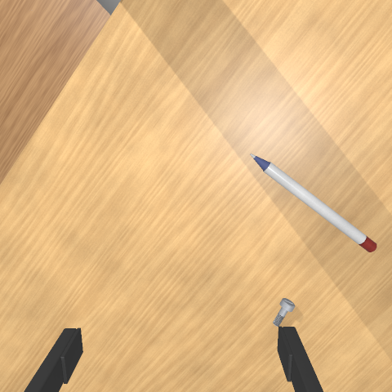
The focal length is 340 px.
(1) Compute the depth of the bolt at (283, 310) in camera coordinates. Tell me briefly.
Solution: The depth is 269 mm.
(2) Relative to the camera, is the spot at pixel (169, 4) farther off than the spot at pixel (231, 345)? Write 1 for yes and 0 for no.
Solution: 0
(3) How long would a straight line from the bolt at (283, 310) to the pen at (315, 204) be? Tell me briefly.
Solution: My estimate is 90 mm.
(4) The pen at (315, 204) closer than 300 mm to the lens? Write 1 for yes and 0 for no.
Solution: 1
